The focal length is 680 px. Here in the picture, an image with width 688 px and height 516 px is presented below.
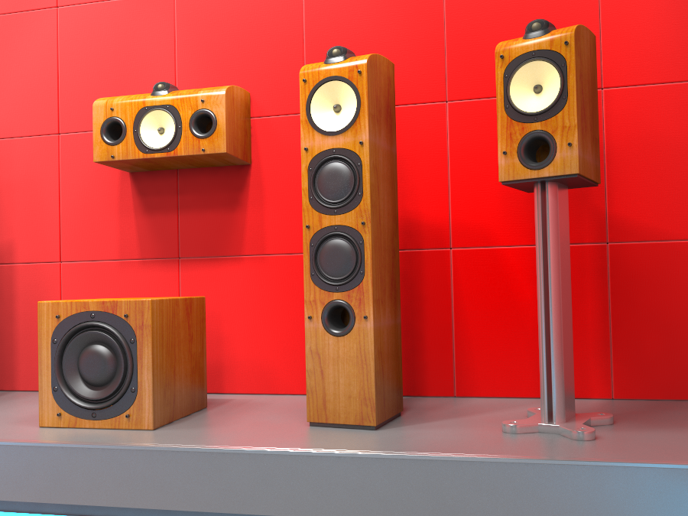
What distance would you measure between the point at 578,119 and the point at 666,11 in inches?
31.7

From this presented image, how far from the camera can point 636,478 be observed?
55.1 inches

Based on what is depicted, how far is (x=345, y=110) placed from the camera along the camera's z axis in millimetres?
1857

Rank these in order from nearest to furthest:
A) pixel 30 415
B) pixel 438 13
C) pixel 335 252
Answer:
pixel 335 252 → pixel 30 415 → pixel 438 13

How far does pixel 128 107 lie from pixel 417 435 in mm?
1470

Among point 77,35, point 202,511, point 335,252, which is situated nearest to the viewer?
point 202,511

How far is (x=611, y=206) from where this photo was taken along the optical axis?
217 centimetres

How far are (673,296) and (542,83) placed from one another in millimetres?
871

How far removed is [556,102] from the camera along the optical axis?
1.68m

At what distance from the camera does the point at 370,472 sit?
1.53m

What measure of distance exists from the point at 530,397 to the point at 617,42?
118 cm

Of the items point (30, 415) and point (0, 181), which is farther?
point (0, 181)

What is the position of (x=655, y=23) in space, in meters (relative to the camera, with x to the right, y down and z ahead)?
(0.99, -0.75, 2.16)

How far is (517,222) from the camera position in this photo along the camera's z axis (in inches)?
88.2

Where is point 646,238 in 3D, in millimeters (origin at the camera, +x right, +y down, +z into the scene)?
(959, -63, 2147)

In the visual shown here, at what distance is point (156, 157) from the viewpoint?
90.5 inches

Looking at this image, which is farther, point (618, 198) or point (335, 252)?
point (618, 198)

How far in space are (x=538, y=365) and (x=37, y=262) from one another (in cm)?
192

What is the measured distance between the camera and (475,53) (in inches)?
90.2

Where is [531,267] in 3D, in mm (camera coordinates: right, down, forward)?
(617, 30, 2225)

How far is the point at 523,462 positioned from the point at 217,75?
5.76ft

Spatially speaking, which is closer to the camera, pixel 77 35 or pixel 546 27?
pixel 546 27

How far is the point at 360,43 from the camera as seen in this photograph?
2.39 meters
